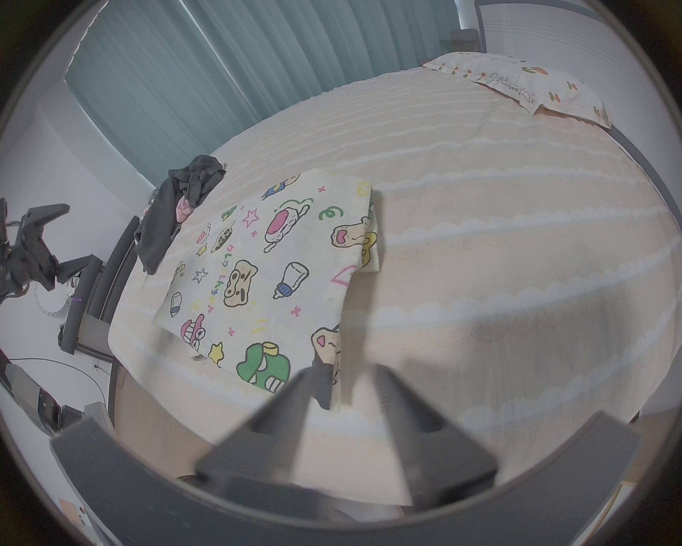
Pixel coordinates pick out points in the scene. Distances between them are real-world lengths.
Between the spot at (205, 376) and the spot at (444, 265), the distance is 273 mm.
From where the picture was taken, the spot at (446, 299) is about 128 mm away.
A string stretched from the spot at (483, 245) to the spot at (446, 299) would measure 63 mm.
Seen from the camera, the spot at (444, 265) lies at a depth of 141 mm.
Measured from the camera, the spot at (328, 242) is 150 mm away.
